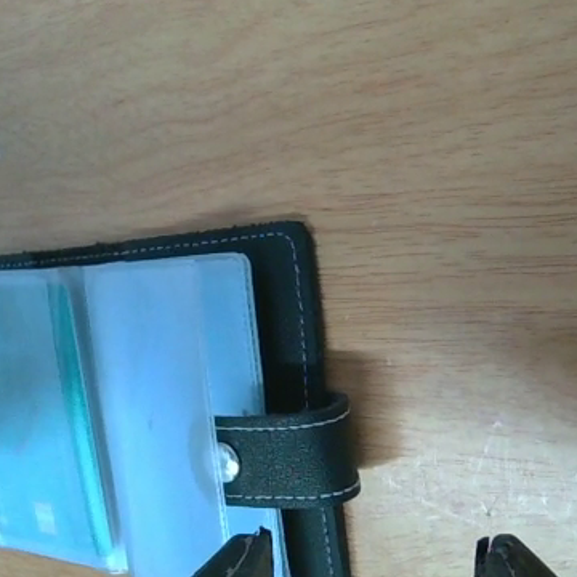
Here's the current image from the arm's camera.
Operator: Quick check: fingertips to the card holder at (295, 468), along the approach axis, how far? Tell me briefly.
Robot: Something like 4.3 cm.
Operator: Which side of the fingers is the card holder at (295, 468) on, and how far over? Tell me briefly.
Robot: Roughly 1.8 cm left for the card holder at (295, 468).
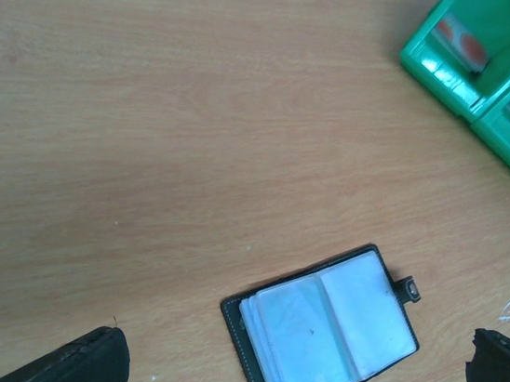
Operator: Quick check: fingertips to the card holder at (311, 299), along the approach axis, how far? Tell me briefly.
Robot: Something like 16.4 cm.
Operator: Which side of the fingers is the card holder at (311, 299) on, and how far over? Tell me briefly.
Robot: Roughly 1.0 cm right for the card holder at (311, 299).
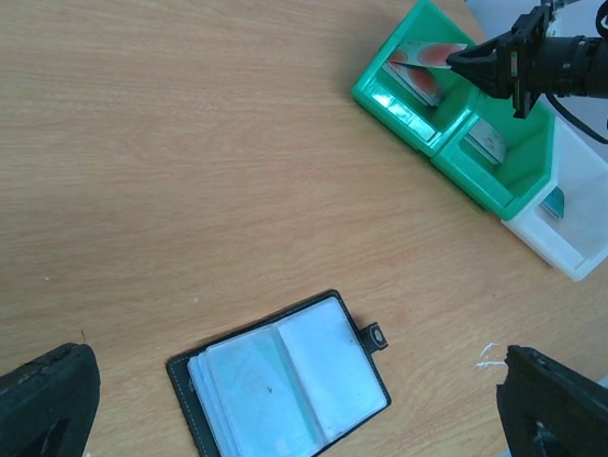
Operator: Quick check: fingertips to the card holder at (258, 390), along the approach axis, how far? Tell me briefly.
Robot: Something like 14.4 cm.
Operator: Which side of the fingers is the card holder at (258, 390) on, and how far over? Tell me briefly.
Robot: Roughly 2.8 cm left for the card holder at (258, 390).
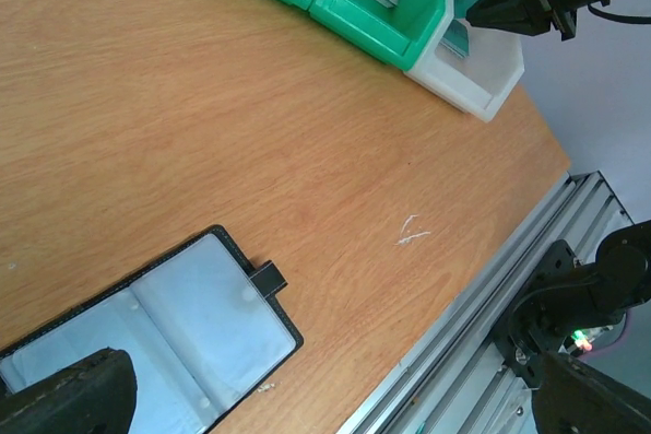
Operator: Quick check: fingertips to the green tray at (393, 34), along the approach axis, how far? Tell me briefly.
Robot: Something like 38.6 cm.
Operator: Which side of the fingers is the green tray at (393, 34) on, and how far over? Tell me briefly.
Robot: Roughly 5.5 cm right for the green tray at (393, 34).
